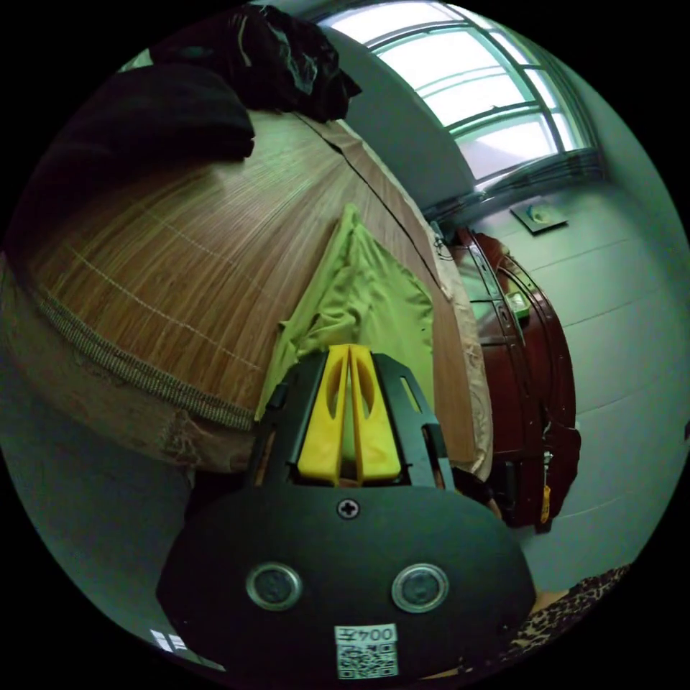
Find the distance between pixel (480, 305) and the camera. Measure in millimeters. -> 1329
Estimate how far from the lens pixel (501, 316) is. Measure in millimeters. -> 1217
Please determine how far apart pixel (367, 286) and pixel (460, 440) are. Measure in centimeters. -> 64.3
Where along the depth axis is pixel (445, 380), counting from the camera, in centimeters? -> 62.6
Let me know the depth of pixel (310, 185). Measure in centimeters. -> 33.6
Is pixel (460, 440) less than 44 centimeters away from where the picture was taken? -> no
